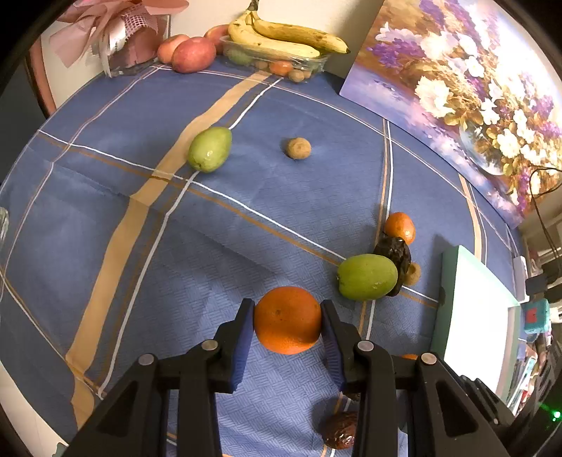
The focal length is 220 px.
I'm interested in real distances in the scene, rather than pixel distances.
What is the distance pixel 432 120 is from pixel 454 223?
195mm

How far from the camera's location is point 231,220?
0.587ft

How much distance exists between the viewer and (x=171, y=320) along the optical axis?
14.1 centimetres

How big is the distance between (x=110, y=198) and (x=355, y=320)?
25.9cm

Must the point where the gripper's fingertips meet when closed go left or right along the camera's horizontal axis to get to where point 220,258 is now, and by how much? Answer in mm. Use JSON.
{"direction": "left", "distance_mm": 50}

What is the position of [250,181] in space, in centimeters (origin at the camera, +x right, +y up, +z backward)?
(-3.2, 6.2, -19.6)

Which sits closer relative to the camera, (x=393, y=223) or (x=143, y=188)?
(x=143, y=188)

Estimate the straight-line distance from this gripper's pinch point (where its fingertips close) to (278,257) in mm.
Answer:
55

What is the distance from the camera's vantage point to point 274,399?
13.7 centimetres

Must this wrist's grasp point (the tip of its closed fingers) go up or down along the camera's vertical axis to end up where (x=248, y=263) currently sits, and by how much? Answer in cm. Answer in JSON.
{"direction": "up", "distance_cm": 2.2}

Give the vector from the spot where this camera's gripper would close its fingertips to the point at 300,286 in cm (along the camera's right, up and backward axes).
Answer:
(1.4, 0.3, -4.1)

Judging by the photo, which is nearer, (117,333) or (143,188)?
(117,333)

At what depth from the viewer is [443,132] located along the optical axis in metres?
0.278

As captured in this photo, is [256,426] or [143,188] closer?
[256,426]

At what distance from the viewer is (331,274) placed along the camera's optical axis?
0.184 metres

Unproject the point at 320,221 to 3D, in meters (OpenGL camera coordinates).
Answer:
(0.034, 0.024, -0.198)

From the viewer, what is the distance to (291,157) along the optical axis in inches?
8.47

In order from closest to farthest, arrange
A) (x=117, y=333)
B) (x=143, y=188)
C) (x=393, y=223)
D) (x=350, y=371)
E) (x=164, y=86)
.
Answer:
1. (x=350, y=371)
2. (x=117, y=333)
3. (x=143, y=188)
4. (x=393, y=223)
5. (x=164, y=86)

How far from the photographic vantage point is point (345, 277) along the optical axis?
16.1cm

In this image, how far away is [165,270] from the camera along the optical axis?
0.152 metres

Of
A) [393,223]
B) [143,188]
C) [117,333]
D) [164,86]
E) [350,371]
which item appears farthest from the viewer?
[164,86]

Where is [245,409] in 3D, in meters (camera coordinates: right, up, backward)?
(-0.030, -0.125, -0.129)

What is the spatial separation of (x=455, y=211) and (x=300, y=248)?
276 millimetres

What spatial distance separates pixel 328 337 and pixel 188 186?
6.71 inches

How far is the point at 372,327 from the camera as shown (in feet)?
0.577

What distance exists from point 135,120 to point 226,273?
0.786 ft

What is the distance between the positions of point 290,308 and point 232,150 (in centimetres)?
17.4
